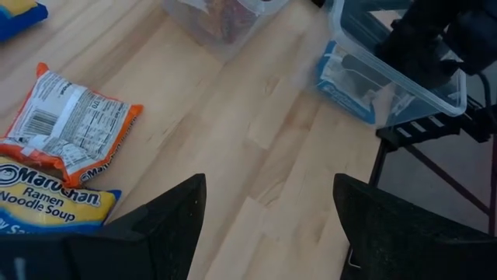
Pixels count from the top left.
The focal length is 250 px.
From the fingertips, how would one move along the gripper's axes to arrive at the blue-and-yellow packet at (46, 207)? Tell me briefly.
8.5 inches left, 3.6 inches down and 4.6 inches forward, gripper frame.
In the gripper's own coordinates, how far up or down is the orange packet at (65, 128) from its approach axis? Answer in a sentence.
For the arm to point straight at the orange packet at (65, 128), its up/down shift in gripper coordinates is 1.0 inches down.
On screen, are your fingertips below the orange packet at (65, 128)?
Yes.
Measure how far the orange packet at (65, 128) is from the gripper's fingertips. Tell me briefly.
approx 10.9 inches
